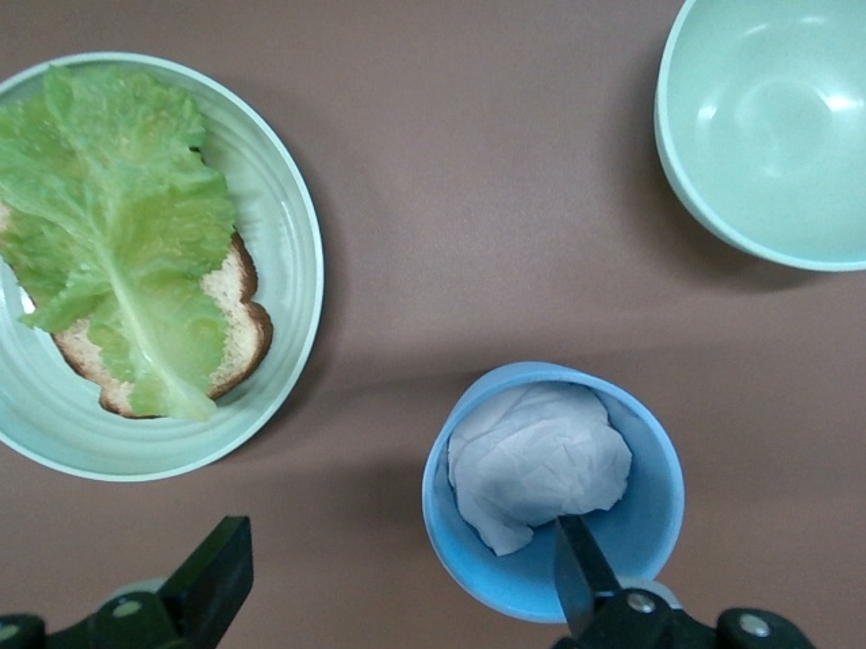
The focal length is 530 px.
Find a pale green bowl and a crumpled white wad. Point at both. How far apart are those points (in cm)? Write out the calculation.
Pale green bowl: pixel (773, 135), depth ≈ 23.6 cm
Crumpled white wad: pixel (539, 461), depth ≈ 20.5 cm
Offset in the image plane ≈ 18.0 cm
Depth offset = 23.6 − 20.5 = 3.1 cm
Distance = √(offset in the image plane² + depth offset²) = √(18.0² + 3.1²) = 18.3 cm
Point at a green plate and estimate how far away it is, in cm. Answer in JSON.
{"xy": [292, 230], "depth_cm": 25.4}
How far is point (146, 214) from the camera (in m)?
0.231
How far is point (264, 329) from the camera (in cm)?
25.3
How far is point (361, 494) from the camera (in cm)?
27.0
